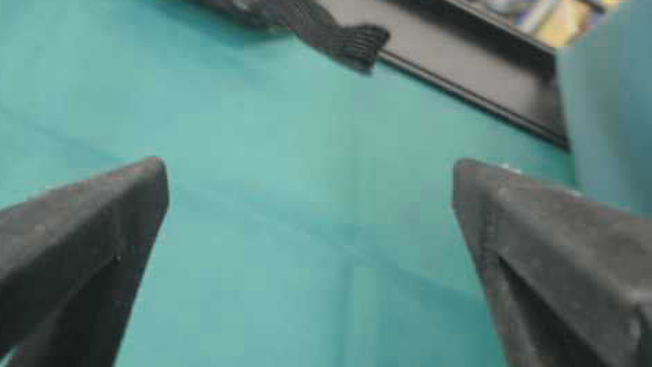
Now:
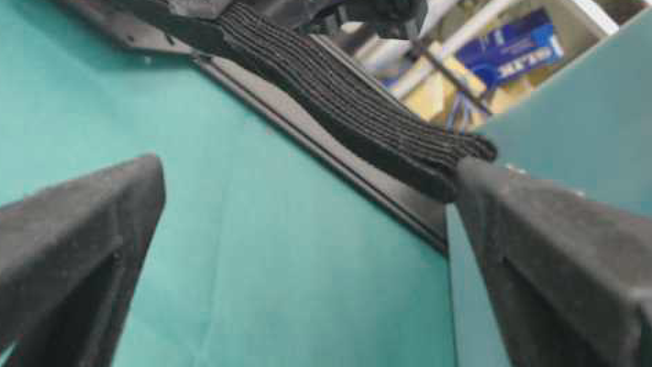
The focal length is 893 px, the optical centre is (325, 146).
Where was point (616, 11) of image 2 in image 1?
out of view
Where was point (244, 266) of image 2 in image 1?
[383, 182]
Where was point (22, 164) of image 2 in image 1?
[191, 128]
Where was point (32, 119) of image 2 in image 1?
[191, 93]
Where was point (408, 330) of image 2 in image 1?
hidden
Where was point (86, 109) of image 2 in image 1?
[231, 79]
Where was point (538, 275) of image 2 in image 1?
on the gripper
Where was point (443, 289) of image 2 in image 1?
[571, 180]
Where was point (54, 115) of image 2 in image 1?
[208, 87]
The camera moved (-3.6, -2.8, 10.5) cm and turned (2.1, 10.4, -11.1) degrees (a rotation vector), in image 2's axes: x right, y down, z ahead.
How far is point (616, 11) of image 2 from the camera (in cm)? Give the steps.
Match in image 1: out of view, so can't triangulate
Estimated depth ≈ 235.8 cm
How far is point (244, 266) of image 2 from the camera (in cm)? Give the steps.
Match in image 1: (383, 182)
Lens distortion: small
Corrected for the turn = (383, 182) rotated by (-2.1, -10.4, 11.1) degrees = (210, 210)
Parallax in y = 210 - 266 = -56 px
Pixels from centre = 210 - 146 = 64 px
Depth = (focal length · move down - pixels from centre · move ahead) / parallax = (893 · (-2.8) - 64 · 10.5) / (-56) = (-2500.4 - 672) / (-56) = -3172.4 / (-56) = 56.6 cm
